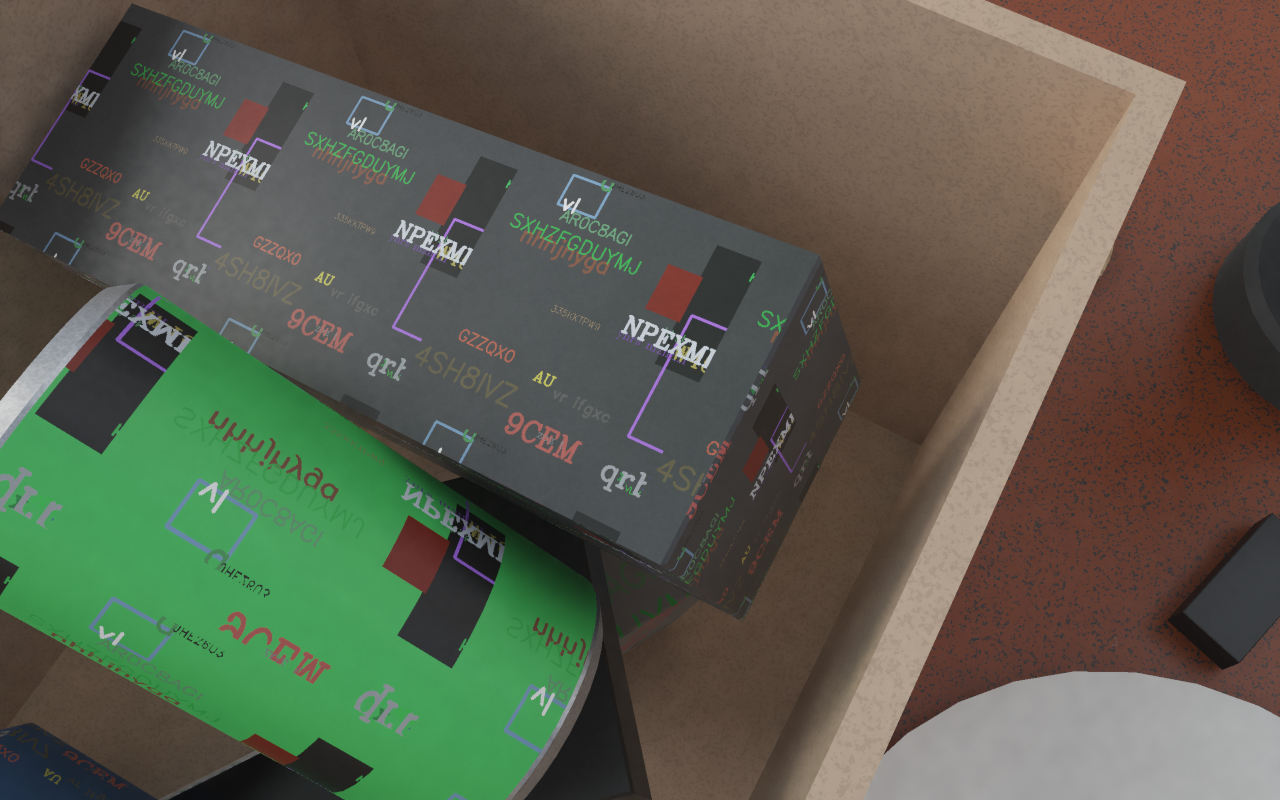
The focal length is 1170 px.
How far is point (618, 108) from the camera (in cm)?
36.8
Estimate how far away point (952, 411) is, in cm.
35.7
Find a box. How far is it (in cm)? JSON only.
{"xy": [459, 295], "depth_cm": 24.6}
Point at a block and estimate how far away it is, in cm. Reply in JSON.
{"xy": [1236, 598], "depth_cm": 42.4}
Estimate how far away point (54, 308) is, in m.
0.340
